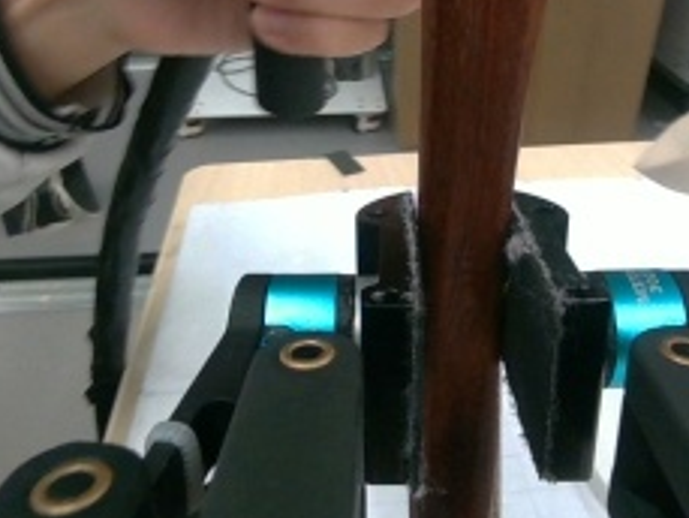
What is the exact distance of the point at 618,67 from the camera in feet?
5.814

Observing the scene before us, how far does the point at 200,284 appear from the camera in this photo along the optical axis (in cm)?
44.2

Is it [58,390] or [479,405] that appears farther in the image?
[58,390]

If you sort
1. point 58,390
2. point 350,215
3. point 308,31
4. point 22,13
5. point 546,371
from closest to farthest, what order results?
point 546,371, point 308,31, point 22,13, point 350,215, point 58,390

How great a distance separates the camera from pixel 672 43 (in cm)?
204.4

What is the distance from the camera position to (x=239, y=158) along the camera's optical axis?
77.77 inches

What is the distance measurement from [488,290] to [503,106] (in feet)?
0.085

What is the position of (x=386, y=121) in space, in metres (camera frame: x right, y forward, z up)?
(0.138, 2.074, 0.440)

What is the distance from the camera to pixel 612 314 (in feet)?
0.249

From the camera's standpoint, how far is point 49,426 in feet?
3.952

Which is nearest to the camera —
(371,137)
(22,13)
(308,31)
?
(308,31)

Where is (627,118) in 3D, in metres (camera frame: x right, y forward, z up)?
(0.841, 1.867, 0.416)

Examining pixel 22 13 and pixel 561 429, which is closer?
pixel 561 429

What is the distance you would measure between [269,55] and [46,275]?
1453mm

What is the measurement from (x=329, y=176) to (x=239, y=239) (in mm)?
118

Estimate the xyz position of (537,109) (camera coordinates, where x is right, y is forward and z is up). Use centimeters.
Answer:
(56.1, 184.8, 43.4)

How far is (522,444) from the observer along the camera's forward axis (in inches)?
12.84

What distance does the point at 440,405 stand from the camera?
9.8 cm

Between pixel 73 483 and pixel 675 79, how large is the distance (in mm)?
2357

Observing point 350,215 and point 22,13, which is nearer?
point 22,13

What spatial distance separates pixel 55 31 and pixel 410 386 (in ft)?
0.690

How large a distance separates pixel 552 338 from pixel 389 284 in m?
0.020

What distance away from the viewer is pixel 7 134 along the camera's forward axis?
0.252 metres
